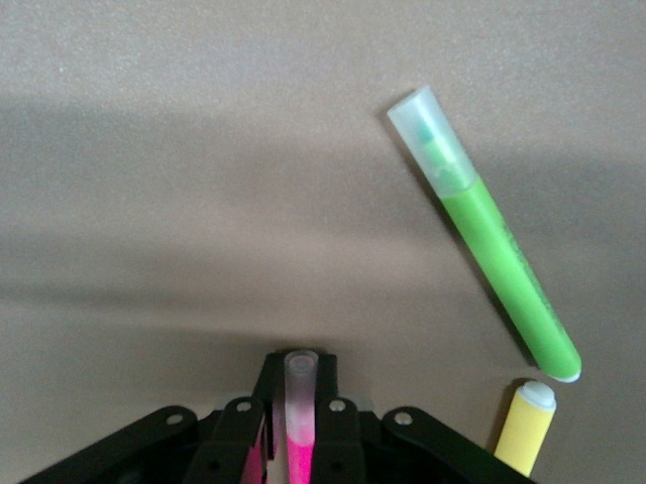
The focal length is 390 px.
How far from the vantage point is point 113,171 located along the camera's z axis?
13.5 cm

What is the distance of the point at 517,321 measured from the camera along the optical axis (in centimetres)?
15.5

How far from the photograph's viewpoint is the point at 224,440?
0.317 feet

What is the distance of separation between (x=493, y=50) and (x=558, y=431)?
170 millimetres

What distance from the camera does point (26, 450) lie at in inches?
6.68

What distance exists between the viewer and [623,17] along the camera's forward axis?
5.05 inches

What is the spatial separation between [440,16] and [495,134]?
0.043 m

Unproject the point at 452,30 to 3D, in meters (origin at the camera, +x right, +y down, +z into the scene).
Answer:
(0.041, -0.071, 0.127)

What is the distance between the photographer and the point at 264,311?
0.155m

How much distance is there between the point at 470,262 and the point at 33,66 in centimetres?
16.6

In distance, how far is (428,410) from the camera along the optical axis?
6.89 inches

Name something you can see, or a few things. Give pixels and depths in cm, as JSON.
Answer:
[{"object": "pink marker", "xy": [300, 413], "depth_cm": 15.7}]

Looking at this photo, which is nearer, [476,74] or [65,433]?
[476,74]

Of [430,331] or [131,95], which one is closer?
[131,95]

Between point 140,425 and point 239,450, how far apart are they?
0.118ft

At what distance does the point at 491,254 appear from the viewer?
0.143 meters

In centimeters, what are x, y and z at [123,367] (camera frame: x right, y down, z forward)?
(-8.3, 5.0, 16.0)
